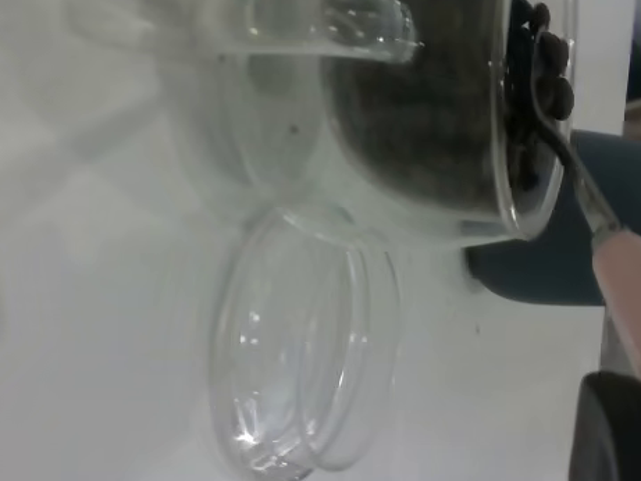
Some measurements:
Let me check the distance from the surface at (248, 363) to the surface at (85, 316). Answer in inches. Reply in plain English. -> The vector from the surface at (248, 363) to the surface at (85, 316) has a length of 2.9 inches.
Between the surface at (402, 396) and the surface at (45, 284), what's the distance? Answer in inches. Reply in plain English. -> The direct distance between the surface at (402, 396) and the surface at (45, 284) works out to 9.0 inches.
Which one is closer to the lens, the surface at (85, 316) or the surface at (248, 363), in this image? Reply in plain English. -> Comparing how far the surface at (85, 316) and the surface at (248, 363) are from the camera, the nearer is the surface at (85, 316).
